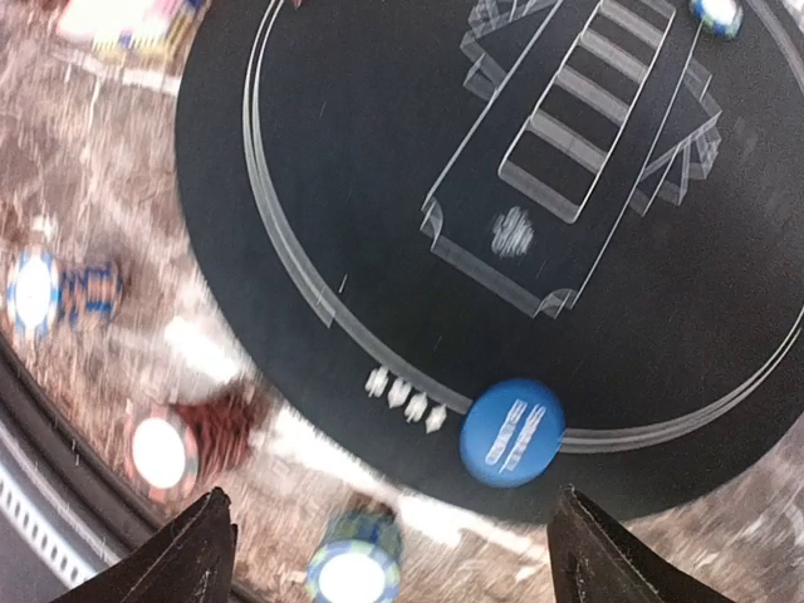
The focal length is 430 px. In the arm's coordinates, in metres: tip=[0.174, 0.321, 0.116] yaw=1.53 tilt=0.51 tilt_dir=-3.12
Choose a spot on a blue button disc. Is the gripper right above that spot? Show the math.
Blue button disc: at (511, 432)
Going straight down, the gripper lands at: (401, 427)
Error right in the image ≈ 0.051 m
Error up in the image ≈ -0.004 m
Image right, in the arm's axes = (cos(yaw), sin(yaw)) = (cos(1.53), sin(1.53)) = (0.041, 0.999)
Image up, in the arm's axes = (-sin(yaw), cos(yaw)) = (-0.999, 0.041)
Move = error right × image right + error up × image up = 0.051 × (0.041, 0.999) + (-0.004) × (-0.999, 0.041) = (0.006, 0.051) m
Target = tip + move = (0.174, 0.321) + (0.006, 0.051) = (0.180, 0.372) m
Length of the move = √(0.006² + 0.051²) = 0.051 m
Lined up (within 0.02 m)? 0.051 ≥ 0.02, so no
